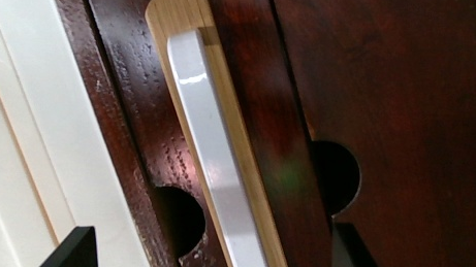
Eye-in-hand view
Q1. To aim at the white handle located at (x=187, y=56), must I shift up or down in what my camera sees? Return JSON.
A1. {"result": "up"}

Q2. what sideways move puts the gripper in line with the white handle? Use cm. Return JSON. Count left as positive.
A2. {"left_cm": 0.9}

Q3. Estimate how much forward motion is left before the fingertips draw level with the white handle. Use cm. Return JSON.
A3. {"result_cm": 0.5}

